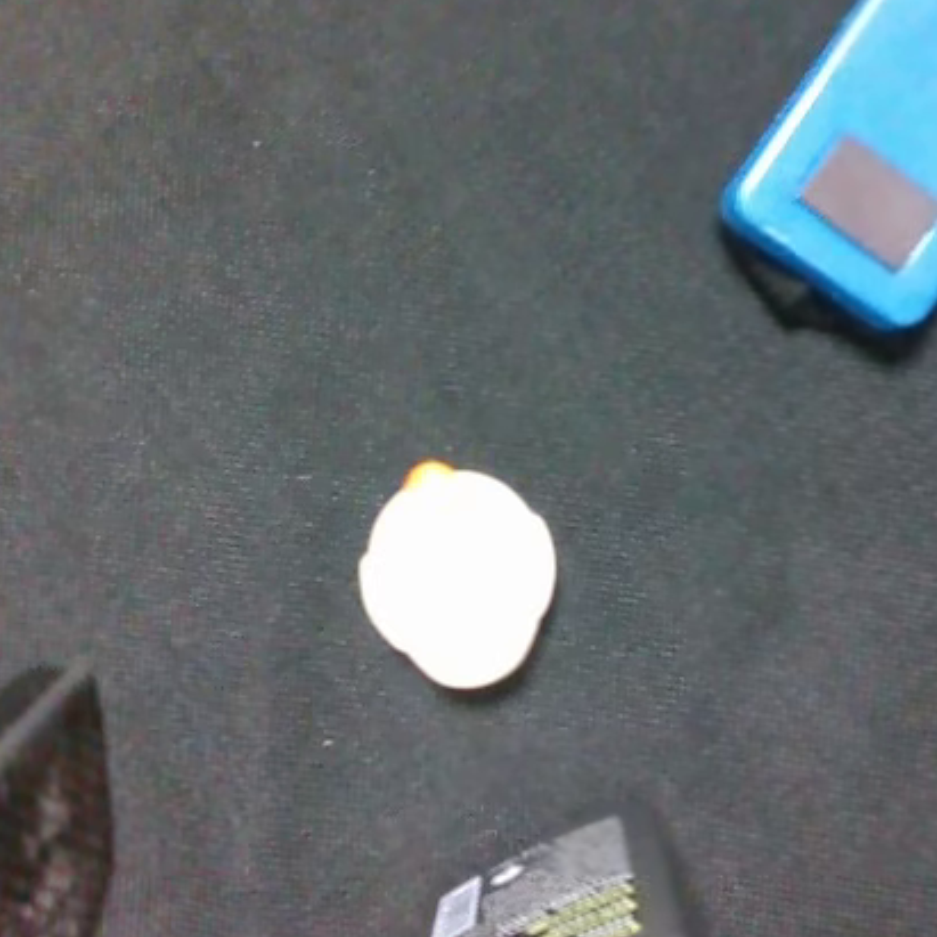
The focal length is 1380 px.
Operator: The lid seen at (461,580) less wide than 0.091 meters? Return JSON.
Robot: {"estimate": true}
